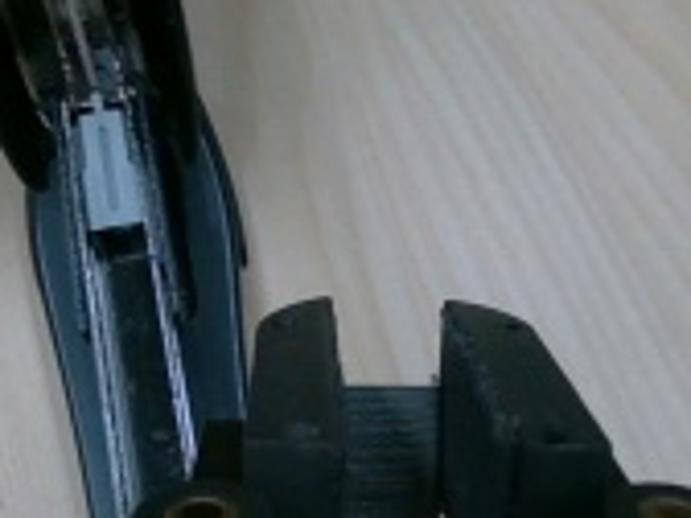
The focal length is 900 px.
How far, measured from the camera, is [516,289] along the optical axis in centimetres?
23.8

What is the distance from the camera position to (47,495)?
0.695 feet

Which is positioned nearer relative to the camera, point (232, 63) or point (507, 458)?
point (507, 458)

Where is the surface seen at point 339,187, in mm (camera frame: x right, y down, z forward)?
(-2, -19, 247)

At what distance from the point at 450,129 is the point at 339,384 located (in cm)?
17.8

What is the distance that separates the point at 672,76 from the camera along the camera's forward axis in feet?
0.870

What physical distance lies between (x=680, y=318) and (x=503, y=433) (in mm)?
177

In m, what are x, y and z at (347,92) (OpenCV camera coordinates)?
(0.000, -0.047, 0.258)

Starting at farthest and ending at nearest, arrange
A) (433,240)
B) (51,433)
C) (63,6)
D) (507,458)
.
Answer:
(433,240) > (51,433) > (63,6) > (507,458)

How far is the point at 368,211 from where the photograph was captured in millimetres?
245

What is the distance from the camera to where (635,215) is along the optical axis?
0.813 feet

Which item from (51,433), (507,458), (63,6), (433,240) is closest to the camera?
(507,458)

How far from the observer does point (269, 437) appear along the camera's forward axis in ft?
0.248

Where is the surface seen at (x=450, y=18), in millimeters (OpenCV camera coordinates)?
(30, -70, 269)

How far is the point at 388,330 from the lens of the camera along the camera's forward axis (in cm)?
23.2

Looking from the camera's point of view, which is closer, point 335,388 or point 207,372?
point 335,388

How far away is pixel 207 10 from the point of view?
10.51 inches

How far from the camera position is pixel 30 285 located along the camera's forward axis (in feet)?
0.760

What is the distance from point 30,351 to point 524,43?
16.4 centimetres

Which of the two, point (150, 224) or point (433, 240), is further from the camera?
point (433, 240)

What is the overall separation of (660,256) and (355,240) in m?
0.082

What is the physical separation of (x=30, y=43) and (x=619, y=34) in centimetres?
16.8

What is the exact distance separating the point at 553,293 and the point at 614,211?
0.030 metres
